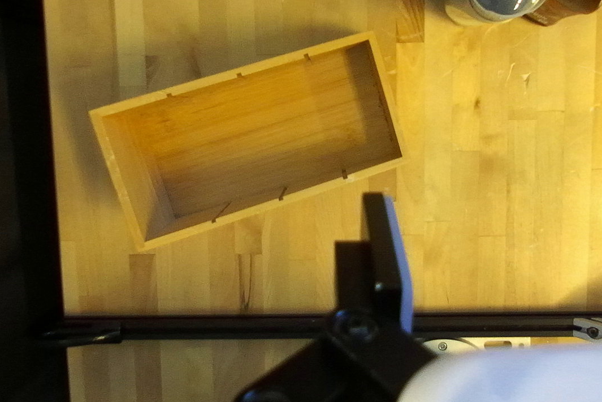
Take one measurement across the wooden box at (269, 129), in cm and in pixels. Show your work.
Physical size ≈ 26.7 cm
Edges: (113, 183), (383, 90)
Apparent size = sqrt((383 - 113)^2 + (183 - 90)^2) = 286 px
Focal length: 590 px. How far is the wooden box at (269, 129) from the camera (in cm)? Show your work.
Depth = focal length * physical size / apparent size = 590 * 26.7 / 286 = 55.1 cm
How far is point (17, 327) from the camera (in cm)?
78.8
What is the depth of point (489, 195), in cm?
61.0
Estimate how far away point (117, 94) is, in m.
0.609
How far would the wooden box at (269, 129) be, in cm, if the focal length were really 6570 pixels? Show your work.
Depth = focal length * physical size / apparent size = 6570 * 26.7 / 286 = 613.4 cm
